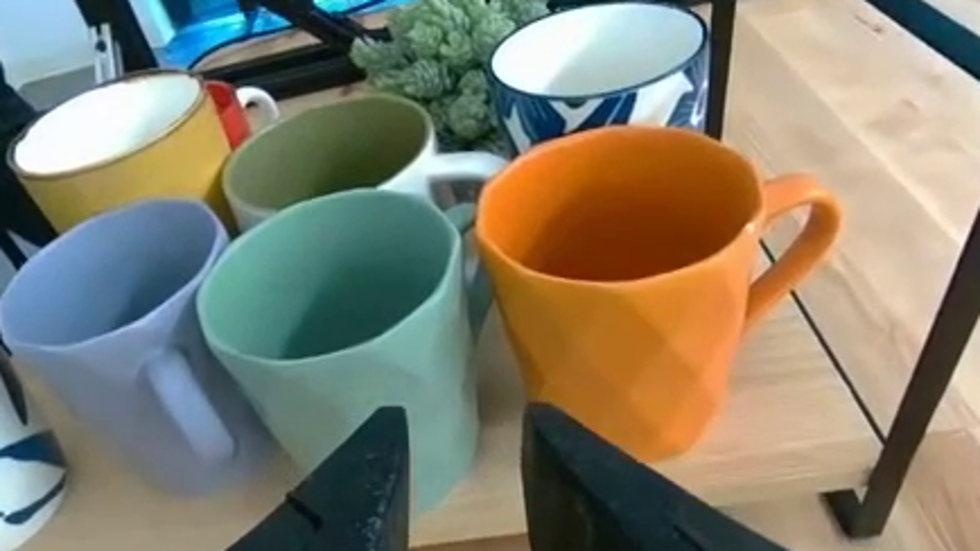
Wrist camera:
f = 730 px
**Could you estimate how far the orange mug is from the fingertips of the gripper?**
Around 109 mm

